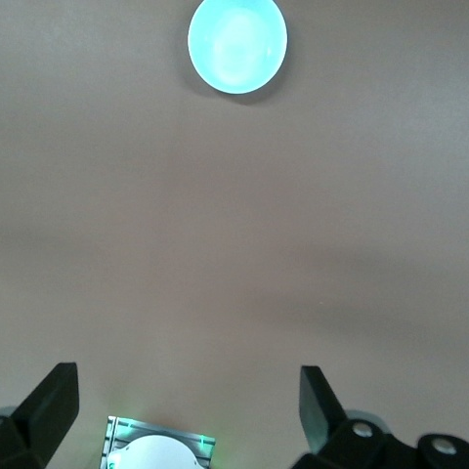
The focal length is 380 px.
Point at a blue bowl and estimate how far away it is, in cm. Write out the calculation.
Pixel: (237, 36)
Edges: (189, 46), (285, 46)
Apparent span = 285 − 189 = 96 px
True span ≈ 12.0 cm
Depth = focal length × true span / apparent span = 380 × 12.0 / 96 = 47.5 cm
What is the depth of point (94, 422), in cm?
67.5
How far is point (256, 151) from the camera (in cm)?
53.3
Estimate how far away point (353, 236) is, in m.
0.562
